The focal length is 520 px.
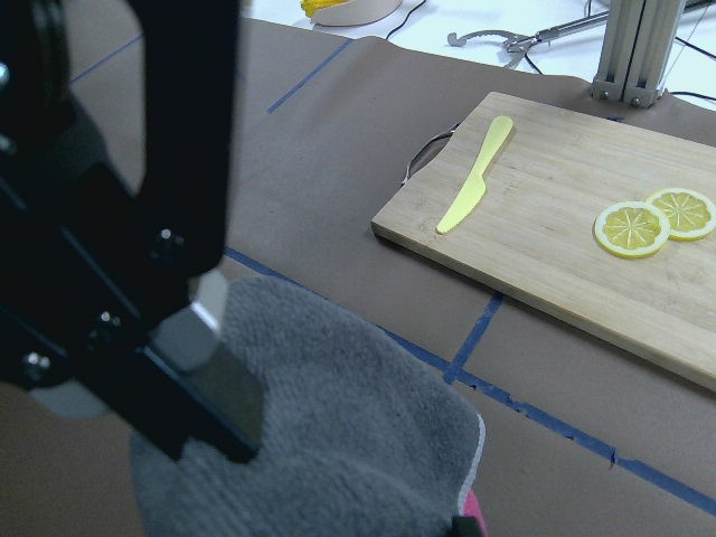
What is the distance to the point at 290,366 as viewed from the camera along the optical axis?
148mm

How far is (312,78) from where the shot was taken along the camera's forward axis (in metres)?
0.722

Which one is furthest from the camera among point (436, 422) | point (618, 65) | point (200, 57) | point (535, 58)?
point (535, 58)

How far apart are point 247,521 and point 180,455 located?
2.2cm

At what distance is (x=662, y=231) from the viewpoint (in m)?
0.431

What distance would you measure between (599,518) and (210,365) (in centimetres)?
31.3

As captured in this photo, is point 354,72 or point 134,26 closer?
point 354,72

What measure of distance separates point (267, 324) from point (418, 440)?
0.058 m

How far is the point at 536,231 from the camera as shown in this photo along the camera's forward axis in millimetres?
466

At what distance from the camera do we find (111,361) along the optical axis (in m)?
0.105

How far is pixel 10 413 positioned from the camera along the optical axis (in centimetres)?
46.3

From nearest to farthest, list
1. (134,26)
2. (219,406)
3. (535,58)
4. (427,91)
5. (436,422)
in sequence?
(219,406), (436,422), (427,91), (535,58), (134,26)

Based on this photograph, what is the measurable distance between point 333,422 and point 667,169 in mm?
471

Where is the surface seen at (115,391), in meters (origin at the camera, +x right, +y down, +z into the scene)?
(-0.051, 0.026, 0.109)

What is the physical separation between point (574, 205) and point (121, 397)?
0.450 meters

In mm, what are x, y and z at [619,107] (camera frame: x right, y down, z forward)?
(283, -174, 564)

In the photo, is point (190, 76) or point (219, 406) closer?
point (190, 76)

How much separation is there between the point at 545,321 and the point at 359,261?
177 mm

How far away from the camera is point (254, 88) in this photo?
0.733 metres

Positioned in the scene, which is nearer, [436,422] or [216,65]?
[216,65]

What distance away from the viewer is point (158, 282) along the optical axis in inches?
3.88

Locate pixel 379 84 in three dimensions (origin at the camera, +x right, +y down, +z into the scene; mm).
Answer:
(27, -241, 682)

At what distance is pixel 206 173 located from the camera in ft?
0.282
